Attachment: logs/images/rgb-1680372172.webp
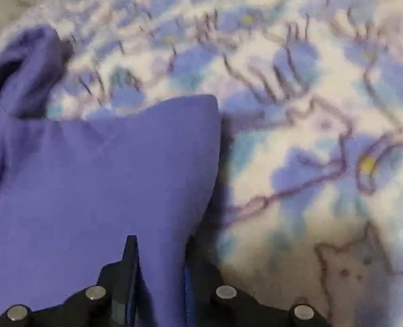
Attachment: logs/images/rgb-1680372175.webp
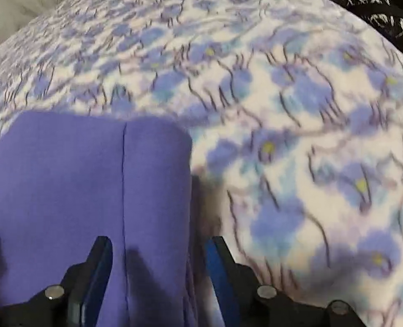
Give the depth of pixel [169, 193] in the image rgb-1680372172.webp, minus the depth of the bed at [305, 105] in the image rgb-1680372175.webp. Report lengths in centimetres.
-12.0 centimetres.
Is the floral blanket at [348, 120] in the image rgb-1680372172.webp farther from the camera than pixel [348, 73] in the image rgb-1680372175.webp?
No.
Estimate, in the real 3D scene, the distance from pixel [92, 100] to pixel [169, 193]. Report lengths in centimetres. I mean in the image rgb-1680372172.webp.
Approximately 15.5 centimetres.
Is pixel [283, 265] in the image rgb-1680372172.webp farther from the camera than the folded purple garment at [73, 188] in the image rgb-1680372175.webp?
No.
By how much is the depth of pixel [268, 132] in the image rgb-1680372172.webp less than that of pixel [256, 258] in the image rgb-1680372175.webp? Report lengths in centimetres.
2.4 centimetres.
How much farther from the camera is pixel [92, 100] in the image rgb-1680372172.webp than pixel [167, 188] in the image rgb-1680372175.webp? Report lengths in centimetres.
8.4 centimetres.
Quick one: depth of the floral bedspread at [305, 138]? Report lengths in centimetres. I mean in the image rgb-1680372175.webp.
Approximately 23.4 centimetres.
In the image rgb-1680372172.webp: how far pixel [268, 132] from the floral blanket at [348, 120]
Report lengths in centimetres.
Approximately 5.5 centimetres.
